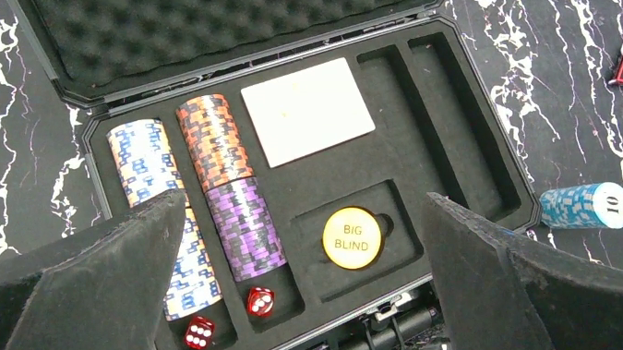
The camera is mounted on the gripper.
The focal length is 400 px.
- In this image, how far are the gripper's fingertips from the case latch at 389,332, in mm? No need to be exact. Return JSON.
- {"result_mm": 234}
